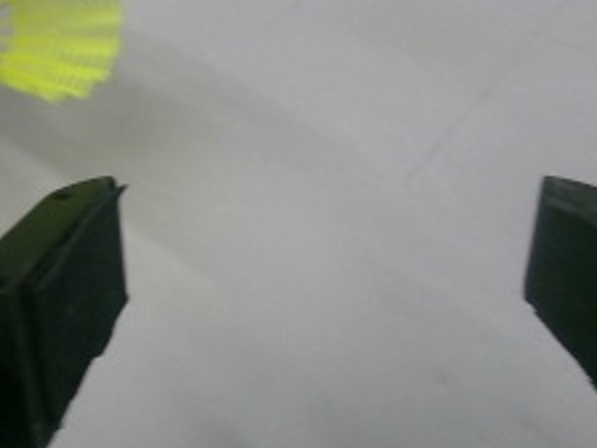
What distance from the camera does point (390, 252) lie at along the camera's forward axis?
7.77 inches

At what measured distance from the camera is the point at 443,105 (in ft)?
0.827

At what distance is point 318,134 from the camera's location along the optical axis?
239mm

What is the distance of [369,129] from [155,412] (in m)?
0.140

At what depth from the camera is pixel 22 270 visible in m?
0.068

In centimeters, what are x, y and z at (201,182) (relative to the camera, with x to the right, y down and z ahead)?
(-3.7, -1.6, 22.2)

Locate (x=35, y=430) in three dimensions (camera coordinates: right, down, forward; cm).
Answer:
(-3.1, 2.5, 6.9)

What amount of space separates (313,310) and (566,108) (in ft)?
0.494

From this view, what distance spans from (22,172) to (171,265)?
8.3 cm

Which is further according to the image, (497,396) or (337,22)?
(337,22)

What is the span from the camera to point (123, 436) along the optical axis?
156mm

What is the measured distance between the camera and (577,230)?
0.088 metres

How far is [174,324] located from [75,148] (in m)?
0.100

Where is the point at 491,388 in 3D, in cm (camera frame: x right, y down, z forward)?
(5.4, 4.5, 16.5)

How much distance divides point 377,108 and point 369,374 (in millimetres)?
125

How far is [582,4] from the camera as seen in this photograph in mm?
310

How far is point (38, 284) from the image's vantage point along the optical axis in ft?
0.220

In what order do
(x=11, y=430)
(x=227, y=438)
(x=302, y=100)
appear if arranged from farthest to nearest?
(x=302, y=100) → (x=227, y=438) → (x=11, y=430)

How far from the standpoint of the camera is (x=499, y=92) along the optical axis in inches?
10.13

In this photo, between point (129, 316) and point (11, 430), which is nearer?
point (11, 430)

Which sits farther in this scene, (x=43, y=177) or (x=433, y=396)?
(x=43, y=177)

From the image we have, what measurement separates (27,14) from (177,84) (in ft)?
0.306

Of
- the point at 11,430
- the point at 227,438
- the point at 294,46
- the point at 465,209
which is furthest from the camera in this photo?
the point at 294,46
